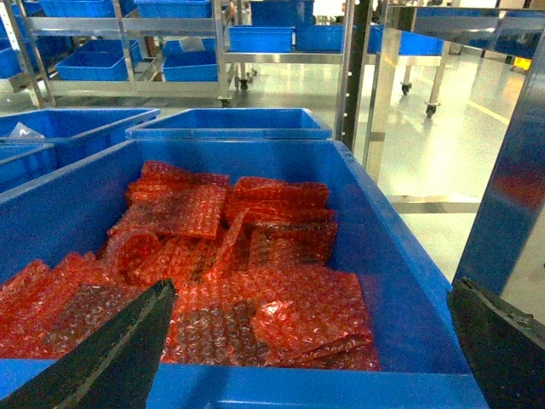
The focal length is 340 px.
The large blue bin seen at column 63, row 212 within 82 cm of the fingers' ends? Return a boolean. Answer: true
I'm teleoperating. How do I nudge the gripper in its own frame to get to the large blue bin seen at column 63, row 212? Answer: left 24.6 cm, then down 11.5 cm, then forward 23.7 cm
